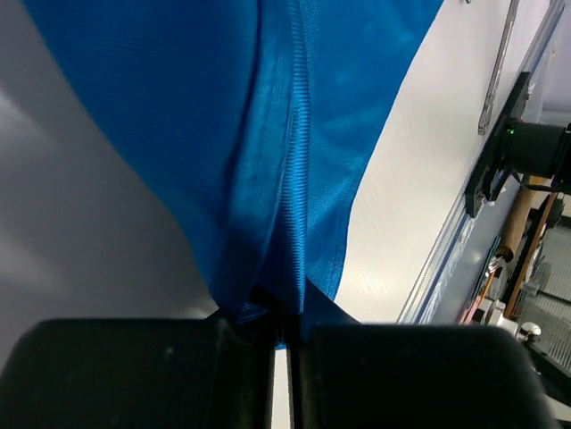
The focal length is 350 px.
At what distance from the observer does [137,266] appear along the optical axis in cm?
10.5

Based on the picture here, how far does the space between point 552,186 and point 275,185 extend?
0.443 metres

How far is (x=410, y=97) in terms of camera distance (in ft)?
0.723

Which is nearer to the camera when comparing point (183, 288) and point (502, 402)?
point (502, 402)

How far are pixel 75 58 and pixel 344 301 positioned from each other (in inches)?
7.96

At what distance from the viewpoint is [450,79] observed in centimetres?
26.7

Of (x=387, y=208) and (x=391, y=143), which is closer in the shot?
(x=391, y=143)

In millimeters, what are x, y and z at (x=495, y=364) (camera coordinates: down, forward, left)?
(14, 32, -19)

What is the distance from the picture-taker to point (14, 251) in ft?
0.257

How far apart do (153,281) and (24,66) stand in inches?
2.59

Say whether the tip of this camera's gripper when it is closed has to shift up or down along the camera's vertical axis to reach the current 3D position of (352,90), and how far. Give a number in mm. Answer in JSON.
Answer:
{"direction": "up", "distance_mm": 78}

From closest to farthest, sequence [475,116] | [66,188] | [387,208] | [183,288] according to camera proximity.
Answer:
[66,188] → [183,288] → [387,208] → [475,116]

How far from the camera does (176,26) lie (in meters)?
0.080

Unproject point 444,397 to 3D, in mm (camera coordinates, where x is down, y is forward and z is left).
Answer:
(16, 30, -13)

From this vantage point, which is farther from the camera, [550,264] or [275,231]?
[550,264]

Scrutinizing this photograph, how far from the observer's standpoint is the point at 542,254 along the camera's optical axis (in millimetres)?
2518

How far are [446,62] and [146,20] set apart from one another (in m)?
0.235

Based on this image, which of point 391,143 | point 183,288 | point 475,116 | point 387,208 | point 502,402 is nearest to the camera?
point 502,402

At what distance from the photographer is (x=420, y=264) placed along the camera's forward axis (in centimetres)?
35.6

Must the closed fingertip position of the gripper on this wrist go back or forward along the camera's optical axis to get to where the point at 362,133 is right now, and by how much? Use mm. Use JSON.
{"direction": "forward", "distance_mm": 33}

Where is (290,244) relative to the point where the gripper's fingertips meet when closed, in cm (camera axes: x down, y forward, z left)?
(-1.1, -6.0, -0.4)

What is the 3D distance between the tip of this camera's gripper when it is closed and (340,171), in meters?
0.057

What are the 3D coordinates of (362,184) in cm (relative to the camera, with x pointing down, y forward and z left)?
(-1.8, 20.3, -4.3)

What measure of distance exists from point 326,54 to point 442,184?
22.7 centimetres

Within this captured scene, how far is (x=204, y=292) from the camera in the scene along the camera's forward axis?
130mm

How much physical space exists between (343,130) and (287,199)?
0.095 metres

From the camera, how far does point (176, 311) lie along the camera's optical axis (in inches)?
4.78
